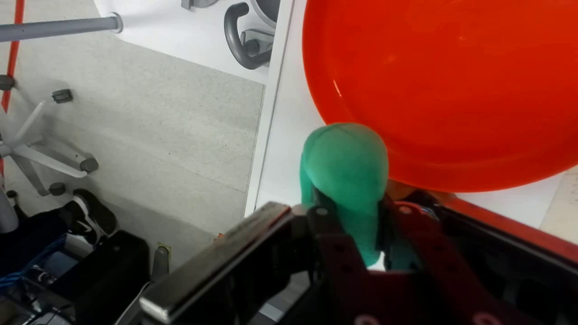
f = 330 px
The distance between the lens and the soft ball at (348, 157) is 145 mm.
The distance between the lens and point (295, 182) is 285 mm.
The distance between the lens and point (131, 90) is 1352 mm.
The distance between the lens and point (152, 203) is 1603 mm.
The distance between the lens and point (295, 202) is 293 mm.
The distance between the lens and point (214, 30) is 647 mm.
